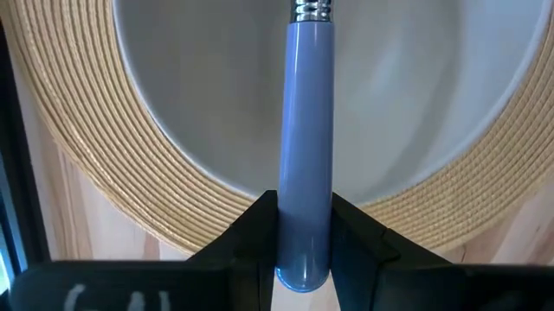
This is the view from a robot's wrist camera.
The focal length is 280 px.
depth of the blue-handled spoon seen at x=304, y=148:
3 inches
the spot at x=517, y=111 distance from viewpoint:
7 inches
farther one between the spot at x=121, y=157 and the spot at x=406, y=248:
The spot at x=121, y=157
